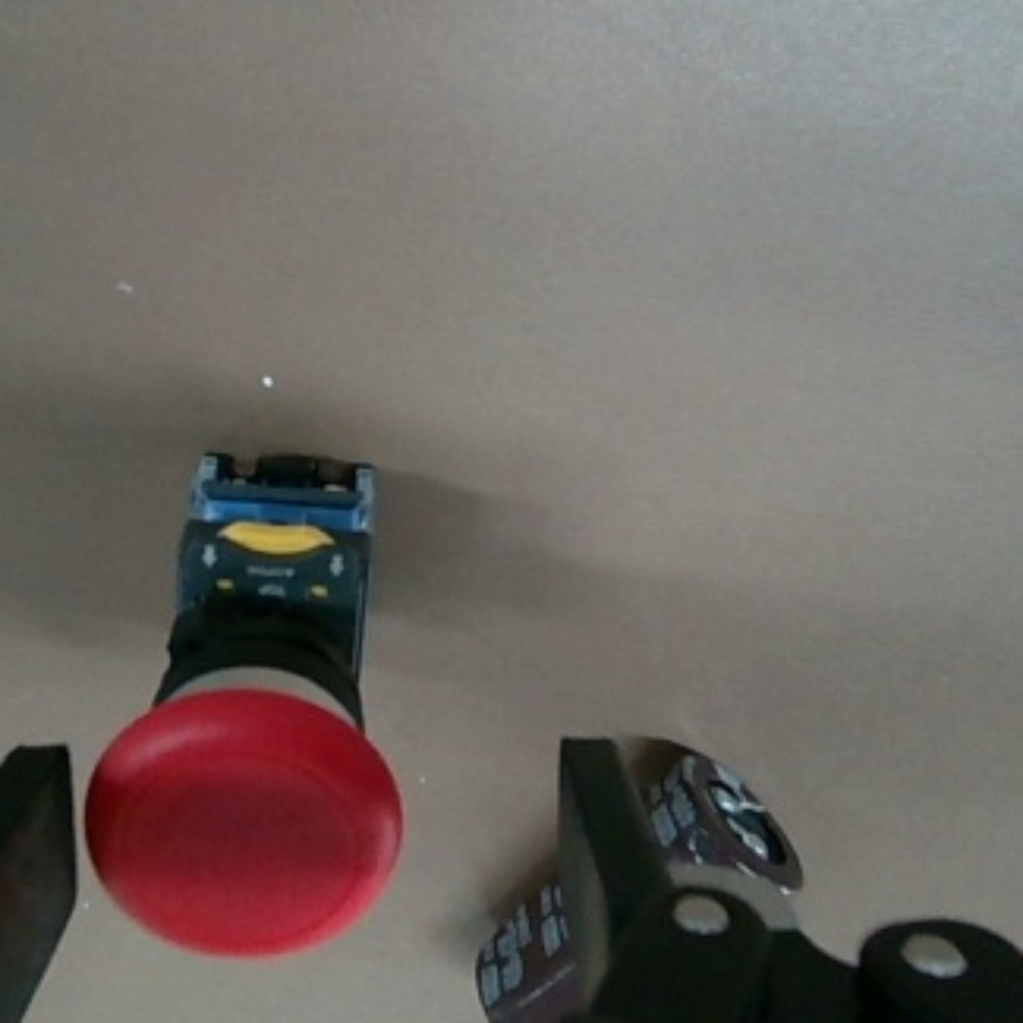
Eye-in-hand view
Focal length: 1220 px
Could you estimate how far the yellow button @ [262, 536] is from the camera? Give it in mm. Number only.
179
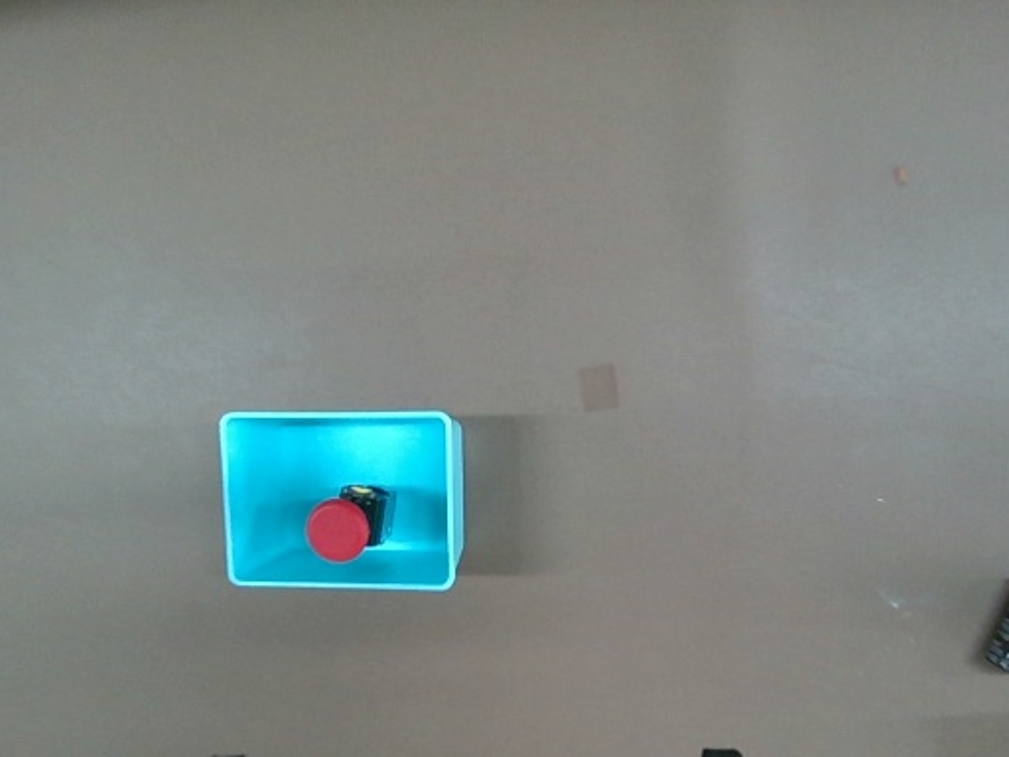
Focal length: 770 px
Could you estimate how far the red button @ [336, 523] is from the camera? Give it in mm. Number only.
456
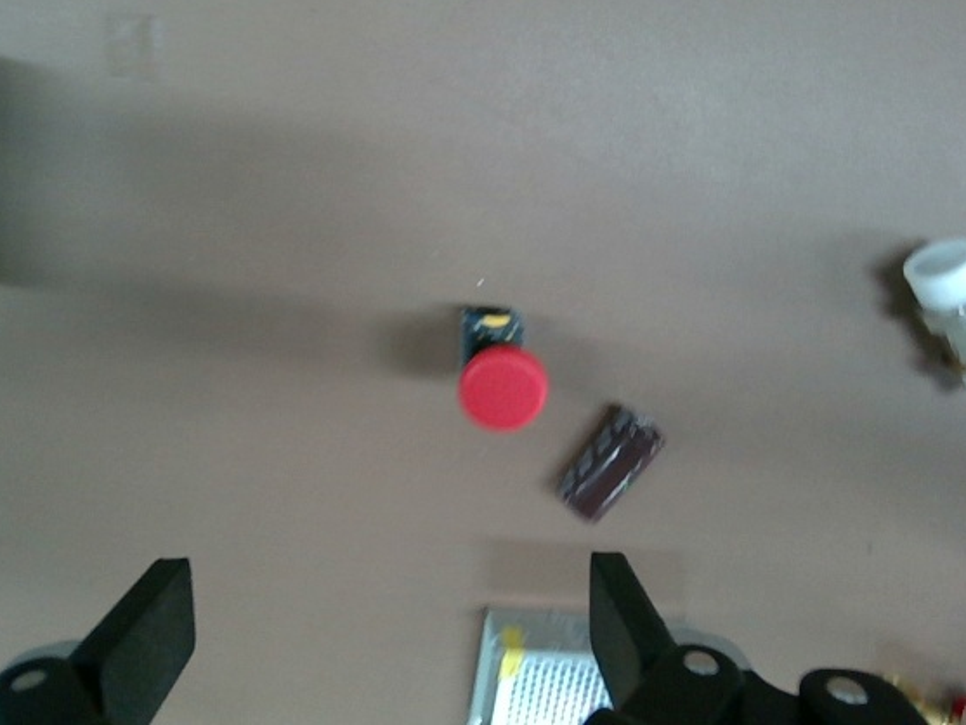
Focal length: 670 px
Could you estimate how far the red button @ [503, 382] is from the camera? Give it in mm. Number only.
287
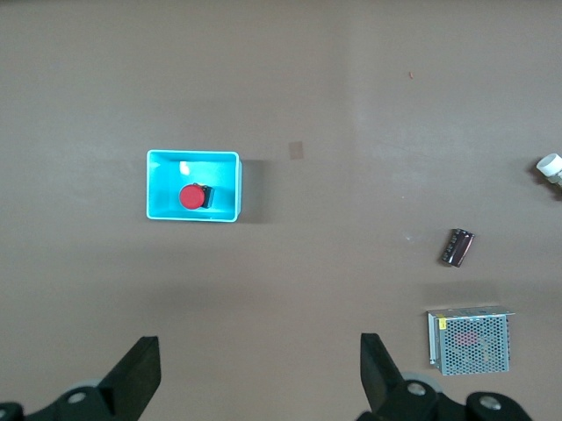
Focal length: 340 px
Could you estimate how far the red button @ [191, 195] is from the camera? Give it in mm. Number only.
518
